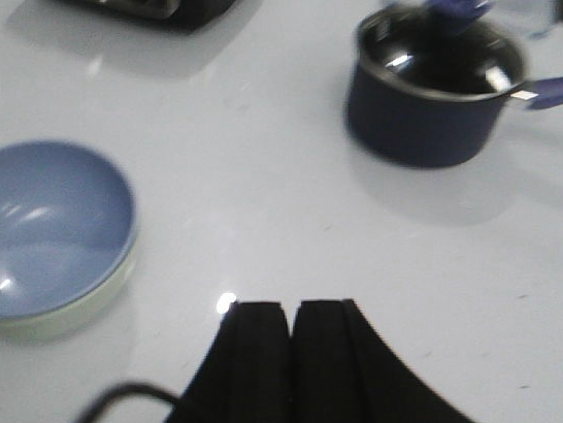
**Quick one: how much further out is the surface at 291,18 than the surface at 104,422 (inches)? Answer in JSON.**
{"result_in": 15.8}

